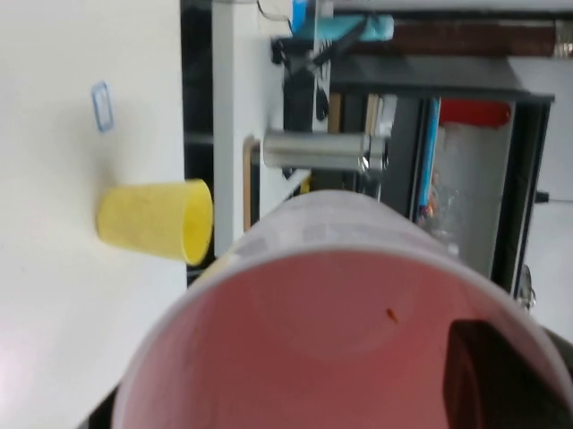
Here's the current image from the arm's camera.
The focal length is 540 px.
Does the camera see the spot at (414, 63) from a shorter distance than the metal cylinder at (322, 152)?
no
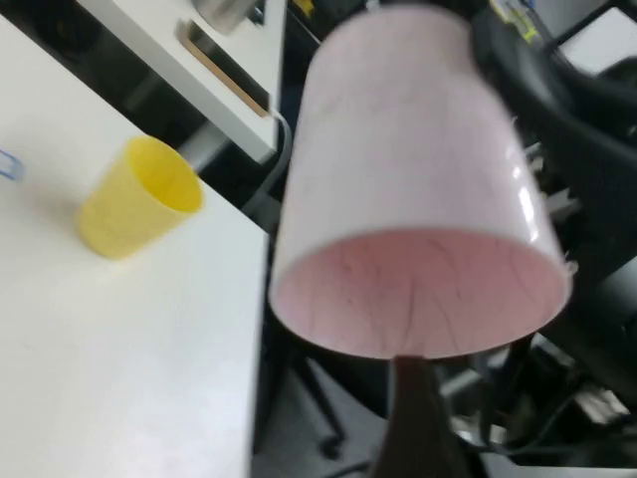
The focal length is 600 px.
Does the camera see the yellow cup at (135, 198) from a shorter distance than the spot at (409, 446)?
no
